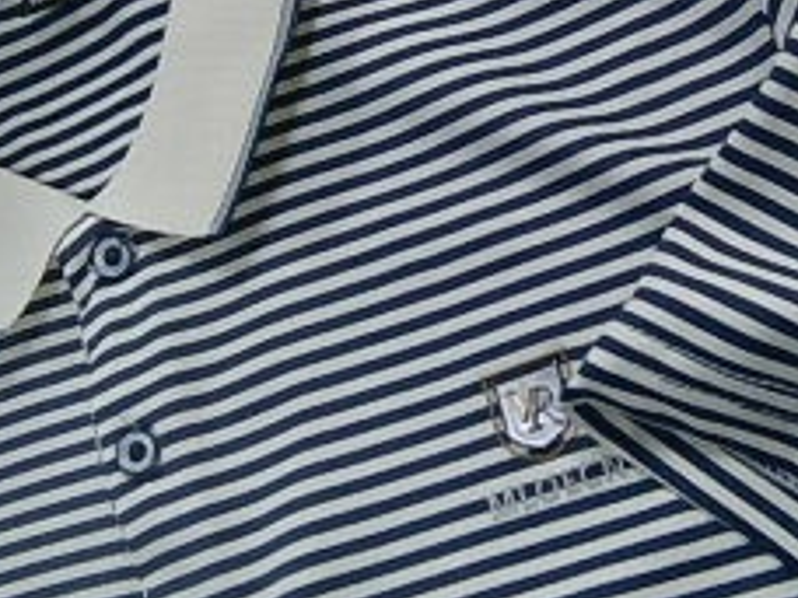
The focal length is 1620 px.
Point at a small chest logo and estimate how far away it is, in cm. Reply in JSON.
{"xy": [530, 417], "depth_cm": 34.9}
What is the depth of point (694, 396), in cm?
31.7
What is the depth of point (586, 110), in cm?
35.8
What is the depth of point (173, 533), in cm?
37.3
